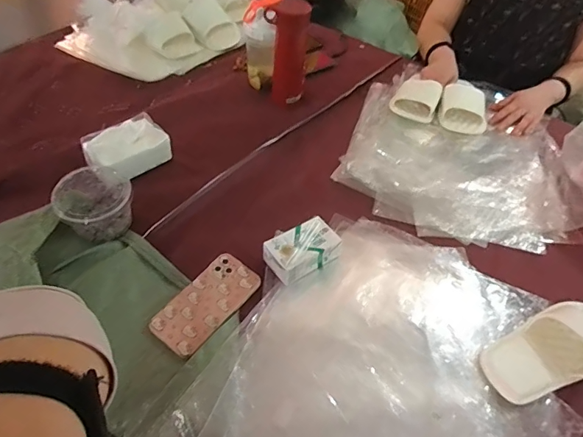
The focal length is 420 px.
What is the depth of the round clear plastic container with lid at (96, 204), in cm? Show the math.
Edges: (50, 203), (131, 203)
Physical span across the line of sight ≈ 13.2 cm
Span in the image = 131 − 50 = 81 px
Distance from the camera = focal length × physical span ÷ span in the image = 420 × 13.2 ÷ 81 = 68.4 cm
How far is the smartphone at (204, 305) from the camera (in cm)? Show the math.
Edges: (164, 343), (245, 265)
Physical span across the line of sight ≈ 16.7 cm
Span in the image = √((245 − 164)² + (343 − 265)²) = 112 px
Distance from the camera = focal length × physical span ÷ span in the image = 420 × 16.7 ÷ 112 = 62.6 cm
